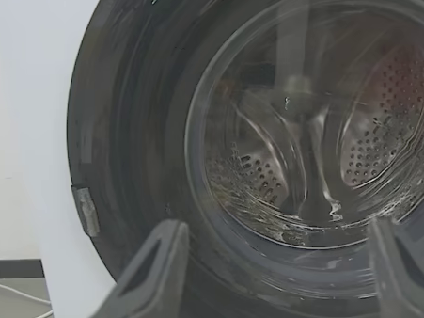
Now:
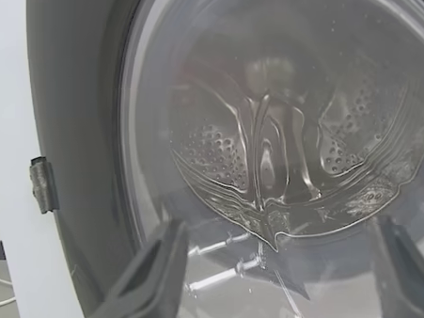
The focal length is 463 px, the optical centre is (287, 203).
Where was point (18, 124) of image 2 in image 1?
[54, 150]
